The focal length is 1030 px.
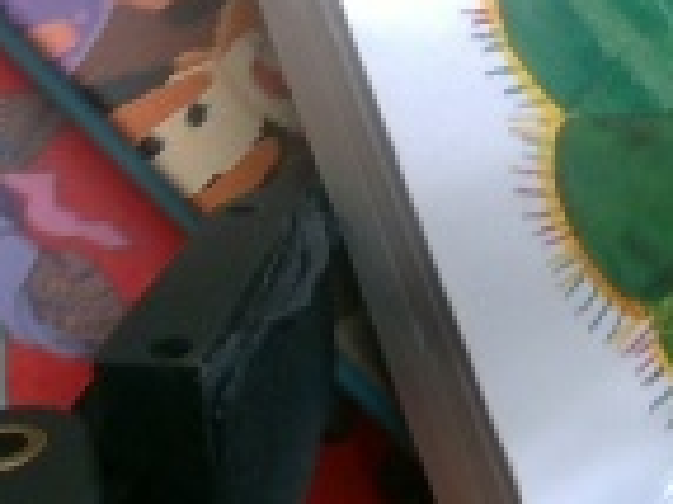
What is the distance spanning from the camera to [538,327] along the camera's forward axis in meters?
0.081

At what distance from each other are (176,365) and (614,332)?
39 millimetres

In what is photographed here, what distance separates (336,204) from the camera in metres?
0.087

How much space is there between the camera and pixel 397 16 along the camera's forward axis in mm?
79

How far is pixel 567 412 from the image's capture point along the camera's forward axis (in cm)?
8.1

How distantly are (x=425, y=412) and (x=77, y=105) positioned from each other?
46 mm

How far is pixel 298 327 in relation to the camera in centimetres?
8.0

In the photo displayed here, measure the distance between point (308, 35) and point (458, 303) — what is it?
0.079 ft

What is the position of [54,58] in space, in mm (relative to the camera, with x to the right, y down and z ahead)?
(-26, -18, 100)

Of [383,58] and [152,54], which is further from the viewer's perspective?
[152,54]

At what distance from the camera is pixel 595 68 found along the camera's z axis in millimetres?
86

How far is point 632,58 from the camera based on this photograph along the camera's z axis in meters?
0.094

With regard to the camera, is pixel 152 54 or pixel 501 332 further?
pixel 152 54

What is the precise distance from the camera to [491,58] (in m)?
0.082

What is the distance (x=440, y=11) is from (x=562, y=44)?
0.038 ft

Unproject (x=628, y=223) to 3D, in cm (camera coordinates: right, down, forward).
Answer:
(2.7, -0.3, 9.1)

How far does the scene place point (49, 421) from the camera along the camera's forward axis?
7.2 cm

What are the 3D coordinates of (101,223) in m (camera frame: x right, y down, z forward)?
(-0.023, -0.003, 0.110)

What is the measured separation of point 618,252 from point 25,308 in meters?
0.058
